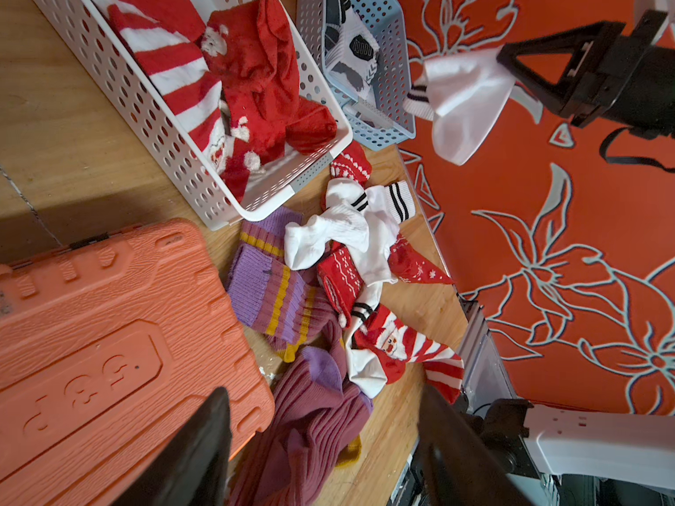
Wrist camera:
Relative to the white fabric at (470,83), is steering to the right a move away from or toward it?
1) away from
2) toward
2
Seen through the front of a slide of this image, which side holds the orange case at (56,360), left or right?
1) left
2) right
1
